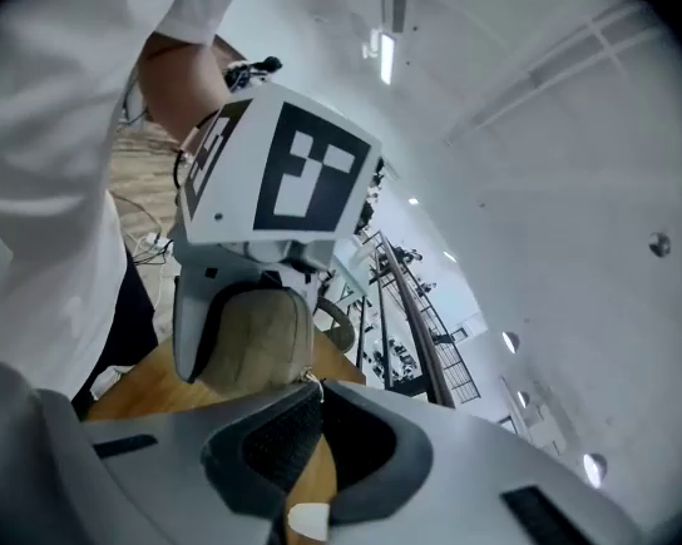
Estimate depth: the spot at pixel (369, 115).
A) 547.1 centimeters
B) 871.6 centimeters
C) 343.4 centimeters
C
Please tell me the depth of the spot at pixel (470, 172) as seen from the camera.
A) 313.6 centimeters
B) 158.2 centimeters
A
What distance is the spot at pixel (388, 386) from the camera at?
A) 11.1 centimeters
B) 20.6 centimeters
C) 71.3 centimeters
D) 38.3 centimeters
C
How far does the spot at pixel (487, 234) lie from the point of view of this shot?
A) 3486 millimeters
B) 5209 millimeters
A
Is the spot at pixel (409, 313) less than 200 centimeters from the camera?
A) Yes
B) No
A
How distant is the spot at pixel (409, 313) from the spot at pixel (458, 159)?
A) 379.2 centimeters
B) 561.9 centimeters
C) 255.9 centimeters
A
